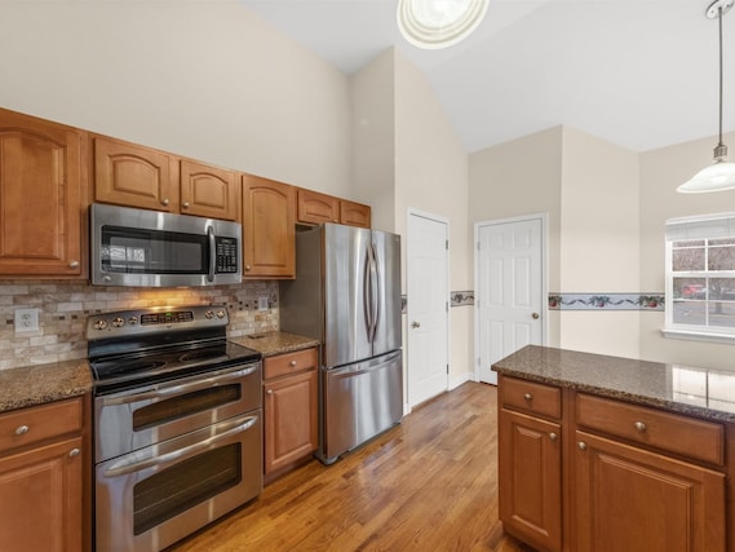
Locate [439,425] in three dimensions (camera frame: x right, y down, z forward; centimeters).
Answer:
(66, 139, 288)

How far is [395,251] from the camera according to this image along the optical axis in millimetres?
2768

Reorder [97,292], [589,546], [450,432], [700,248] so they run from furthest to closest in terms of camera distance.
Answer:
[700,248], [450,432], [97,292], [589,546]

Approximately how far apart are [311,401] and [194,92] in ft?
8.09

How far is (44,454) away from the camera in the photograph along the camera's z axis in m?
1.21

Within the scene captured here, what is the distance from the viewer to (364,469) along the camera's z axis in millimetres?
2217

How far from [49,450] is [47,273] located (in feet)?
2.56

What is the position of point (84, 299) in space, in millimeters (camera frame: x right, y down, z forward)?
(-1649, 136, 1743)

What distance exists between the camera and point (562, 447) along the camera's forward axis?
1.38m

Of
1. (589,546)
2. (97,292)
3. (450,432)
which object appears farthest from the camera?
(450,432)

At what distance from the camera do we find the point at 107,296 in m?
1.82

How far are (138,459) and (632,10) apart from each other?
456cm

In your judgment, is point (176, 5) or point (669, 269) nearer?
point (176, 5)

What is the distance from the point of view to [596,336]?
358cm

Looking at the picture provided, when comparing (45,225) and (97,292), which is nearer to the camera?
(45,225)

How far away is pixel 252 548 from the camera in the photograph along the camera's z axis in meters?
1.56

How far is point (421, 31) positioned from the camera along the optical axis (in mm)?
1249

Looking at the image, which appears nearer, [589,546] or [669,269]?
[589,546]

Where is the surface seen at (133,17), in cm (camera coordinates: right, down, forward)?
(-155, -171, 200)

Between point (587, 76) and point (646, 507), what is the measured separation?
3.60m

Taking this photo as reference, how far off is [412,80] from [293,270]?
2382 millimetres

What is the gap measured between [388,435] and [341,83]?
11.8ft

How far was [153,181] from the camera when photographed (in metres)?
1.73
